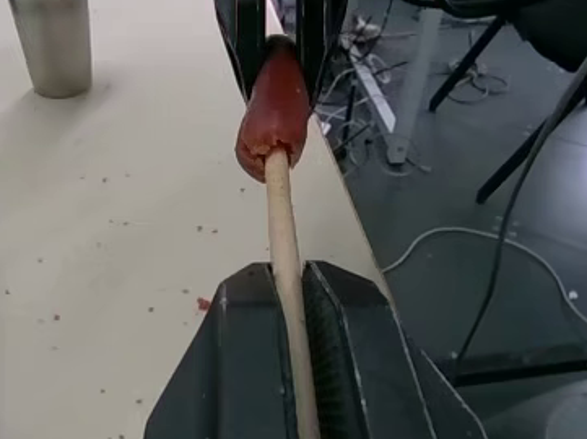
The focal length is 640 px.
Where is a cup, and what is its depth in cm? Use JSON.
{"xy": [49, 28], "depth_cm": 46.4}
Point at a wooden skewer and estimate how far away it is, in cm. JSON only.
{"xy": [285, 251], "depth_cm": 10.0}
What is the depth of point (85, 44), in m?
0.479
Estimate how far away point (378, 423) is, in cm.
6.3
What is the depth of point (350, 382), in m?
0.068
